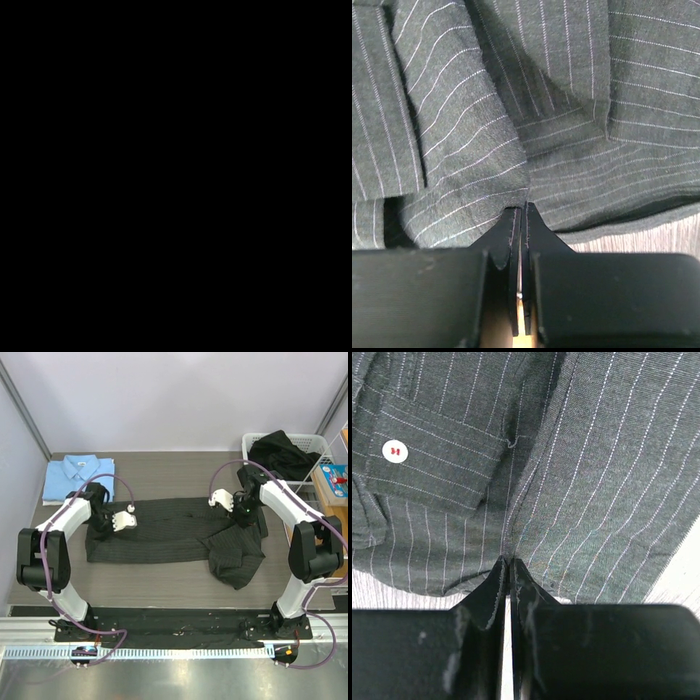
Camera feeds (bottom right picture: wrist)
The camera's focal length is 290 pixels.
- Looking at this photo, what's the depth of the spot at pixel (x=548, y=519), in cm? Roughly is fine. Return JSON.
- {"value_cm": 16}
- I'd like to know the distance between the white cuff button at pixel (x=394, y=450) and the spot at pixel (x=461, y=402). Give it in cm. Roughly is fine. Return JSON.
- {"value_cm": 4}
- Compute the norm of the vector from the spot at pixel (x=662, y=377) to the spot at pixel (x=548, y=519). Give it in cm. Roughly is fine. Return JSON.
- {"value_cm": 9}
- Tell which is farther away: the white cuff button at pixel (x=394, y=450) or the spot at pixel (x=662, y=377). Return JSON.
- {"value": "white cuff button at pixel (x=394, y=450)"}
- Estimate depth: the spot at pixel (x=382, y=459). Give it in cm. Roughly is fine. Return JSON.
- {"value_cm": 15}
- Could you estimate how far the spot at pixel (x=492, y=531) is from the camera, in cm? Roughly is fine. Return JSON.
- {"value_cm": 18}
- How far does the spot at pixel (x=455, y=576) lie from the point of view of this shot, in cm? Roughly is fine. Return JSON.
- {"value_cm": 20}
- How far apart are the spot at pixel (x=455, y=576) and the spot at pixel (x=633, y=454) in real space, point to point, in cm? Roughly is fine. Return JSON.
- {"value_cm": 14}
